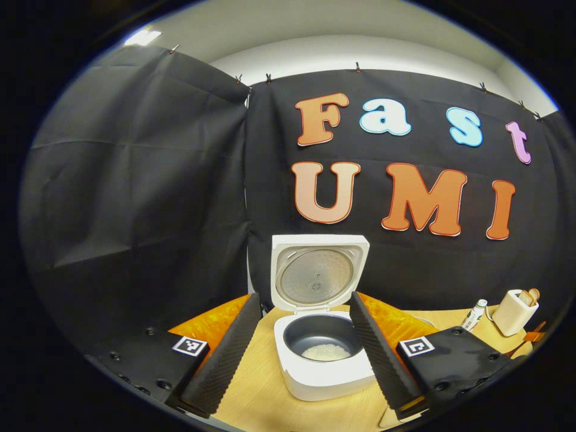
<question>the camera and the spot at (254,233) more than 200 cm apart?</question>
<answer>No.</answer>
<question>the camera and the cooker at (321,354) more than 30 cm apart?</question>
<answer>Yes.</answer>
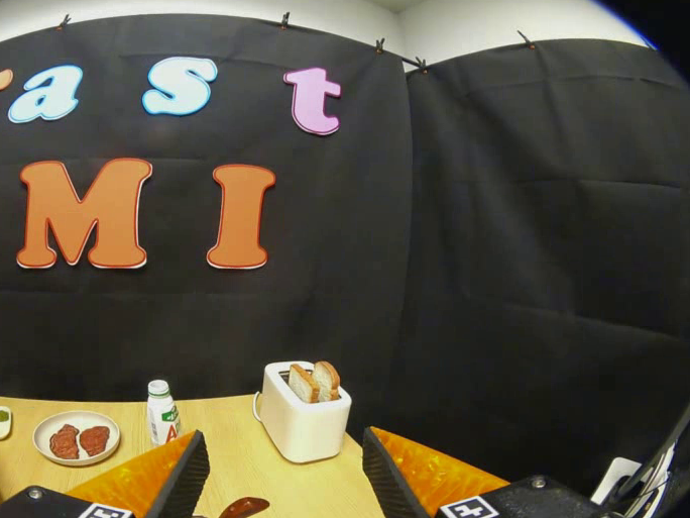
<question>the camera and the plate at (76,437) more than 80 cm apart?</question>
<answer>No.</answer>
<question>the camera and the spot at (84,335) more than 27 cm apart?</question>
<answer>Yes.</answer>
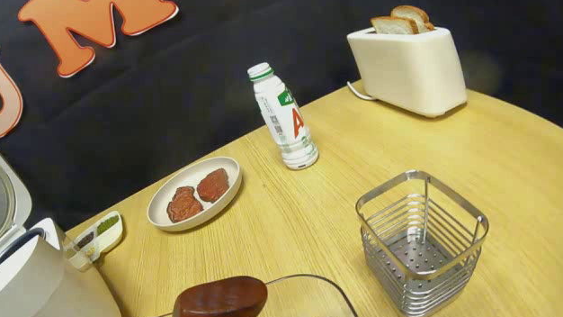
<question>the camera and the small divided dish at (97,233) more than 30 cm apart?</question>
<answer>Yes.</answer>
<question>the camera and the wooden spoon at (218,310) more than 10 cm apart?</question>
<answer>No.</answer>
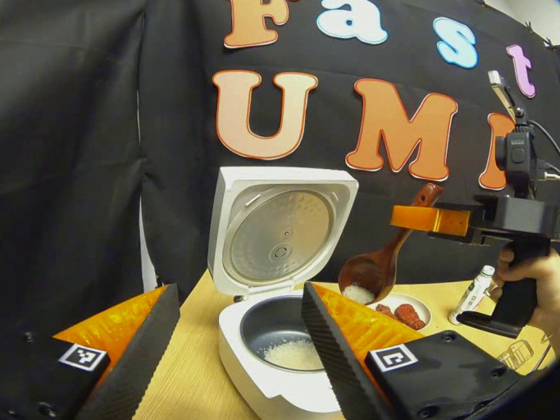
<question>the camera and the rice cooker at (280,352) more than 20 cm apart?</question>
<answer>Yes.</answer>
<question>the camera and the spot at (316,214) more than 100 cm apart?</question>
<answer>No.</answer>
